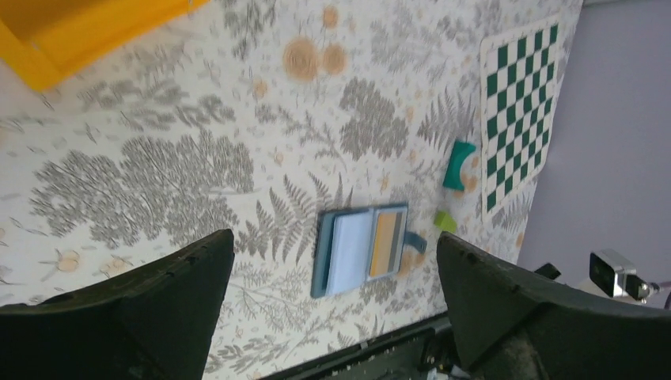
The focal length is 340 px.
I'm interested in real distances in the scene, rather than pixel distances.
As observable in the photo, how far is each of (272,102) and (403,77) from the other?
18.8 centimetres

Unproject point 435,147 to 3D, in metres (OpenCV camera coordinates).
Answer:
(0.144, -0.067, 0.498)

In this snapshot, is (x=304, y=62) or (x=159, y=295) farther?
(x=304, y=62)

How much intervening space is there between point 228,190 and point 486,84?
1.513ft

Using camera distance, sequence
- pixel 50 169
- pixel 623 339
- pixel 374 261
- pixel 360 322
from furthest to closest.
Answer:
pixel 360 322, pixel 374 261, pixel 50 169, pixel 623 339

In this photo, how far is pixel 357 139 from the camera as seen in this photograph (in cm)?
38.9

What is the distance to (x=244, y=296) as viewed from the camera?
1.093ft

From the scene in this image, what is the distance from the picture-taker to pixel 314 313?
40.4cm

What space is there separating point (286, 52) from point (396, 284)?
0.355 metres

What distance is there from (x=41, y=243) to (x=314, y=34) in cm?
27.2

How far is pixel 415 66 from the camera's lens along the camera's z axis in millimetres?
430

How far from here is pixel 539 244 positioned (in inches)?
33.02

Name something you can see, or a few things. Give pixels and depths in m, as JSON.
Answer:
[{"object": "holder", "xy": [360, 249], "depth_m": 0.412}]

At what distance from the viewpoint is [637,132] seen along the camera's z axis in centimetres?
71.0

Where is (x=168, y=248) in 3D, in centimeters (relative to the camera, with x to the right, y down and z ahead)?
(-13.7, 4.4, 27.5)

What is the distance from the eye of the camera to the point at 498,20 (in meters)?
0.539

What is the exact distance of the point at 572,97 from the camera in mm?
796

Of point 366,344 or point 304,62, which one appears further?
point 366,344
